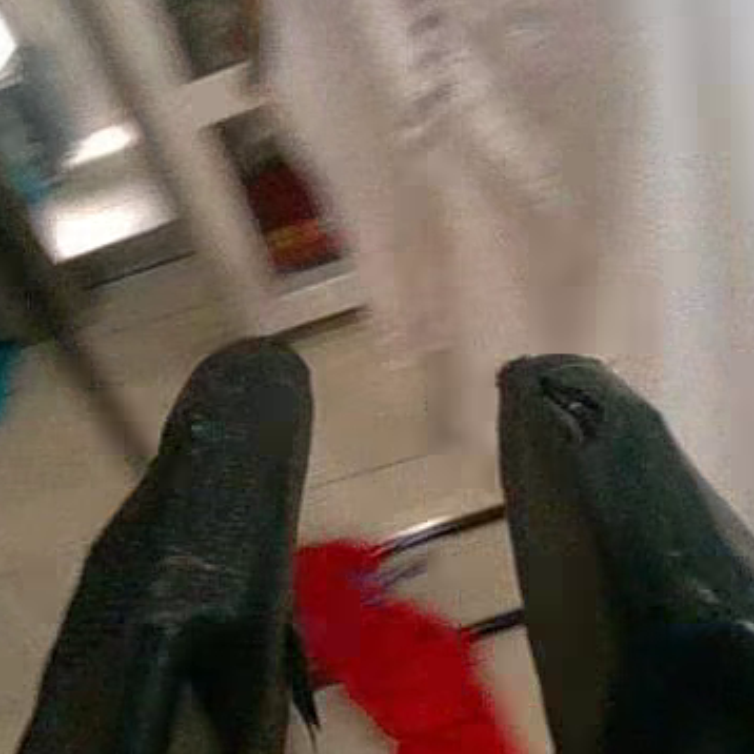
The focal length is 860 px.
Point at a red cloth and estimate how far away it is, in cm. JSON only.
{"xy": [403, 666], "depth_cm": 83.4}
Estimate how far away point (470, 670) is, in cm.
82.3
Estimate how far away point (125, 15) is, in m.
1.074
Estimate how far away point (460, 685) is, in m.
0.811
